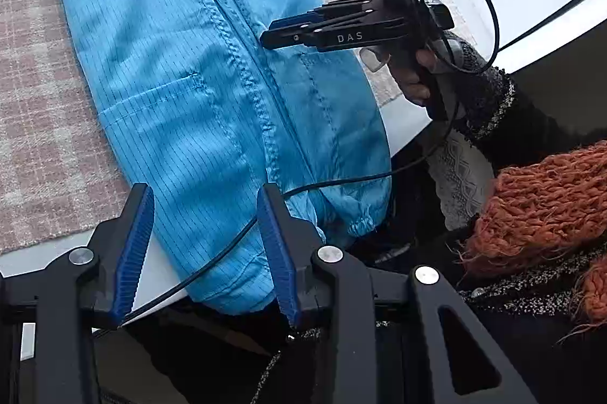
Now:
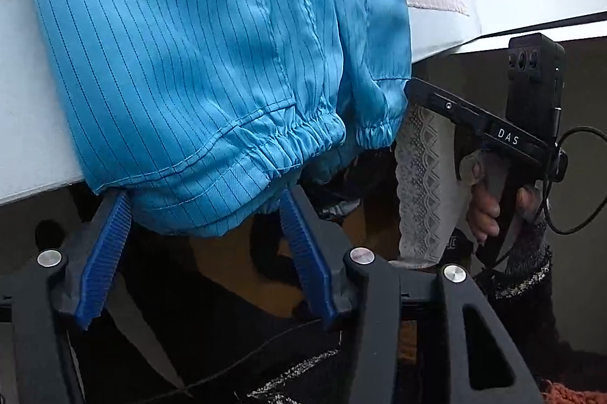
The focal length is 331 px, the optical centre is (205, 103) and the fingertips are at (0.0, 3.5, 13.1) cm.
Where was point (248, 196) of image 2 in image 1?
[266, 288]
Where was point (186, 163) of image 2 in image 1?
[231, 282]
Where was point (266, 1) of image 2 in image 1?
[262, 182]
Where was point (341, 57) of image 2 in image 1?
[315, 198]
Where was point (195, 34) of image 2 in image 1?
[227, 218]
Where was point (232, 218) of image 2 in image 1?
[266, 299]
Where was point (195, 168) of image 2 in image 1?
[237, 282]
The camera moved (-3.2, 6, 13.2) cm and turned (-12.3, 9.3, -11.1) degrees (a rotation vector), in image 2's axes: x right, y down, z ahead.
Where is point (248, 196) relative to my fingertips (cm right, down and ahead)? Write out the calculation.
In image 1: (266, 288)
Lens distortion: too large to triangulate
Depth by eye ≈ 12.5 cm
Right of the camera = (x − centre x) × depth ÷ focal length = (248 − 205) × 12.5 ÷ 331 = 1.6 cm
Down from the camera = (y − centre y) × depth ÷ focal length = (196 − 103) × 12.5 ÷ 331 = 3.5 cm
From the fingertips = (right, down, depth) − fingertips = (1.6, 3.5, 12.5) − (0.0, 3.5, 13.1) = (1.6, 0.0, -0.6) cm
Between the fingers? yes
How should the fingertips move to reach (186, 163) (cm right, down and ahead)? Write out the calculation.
In image 1: (231, 282)
Lens distortion: noticeable, but triangulation still works here
Corrected for the turn = (231, 282) rotated by (12.3, -9.3, 11.1) degrees = (152, 196)
Disparity in x = 152 − 186 = -34 px
Pixels from centre = 152 − 205 = -53 px
Depth = (focal length × move right − pixels from centre × move ahead) ÷ disparity = (331 × (-3.2) − (-53) × 13.2) ÷ (-34) = (-1059.2 − (-699.6)) ÷ (-34) = -359.6 ÷ (-34) = 10.6 cm
Right of the camera = (x − centre x) × depth ÷ focal length = (186 − 205) × 10.6 ÷ 331 = -0.6 cm
Down from the camera = (y − centre y) × depth ÷ focal length = (163 − 103) × 10.6 ÷ 331 = 1.9 cm
From the fingertips = (right, down, depth) − fingertips = (-0.6, 1.9, 10.6) − (0.0, 3.5, 13.1) = (-0.6, -1.6, -2.5) cm
Between the fingers? no
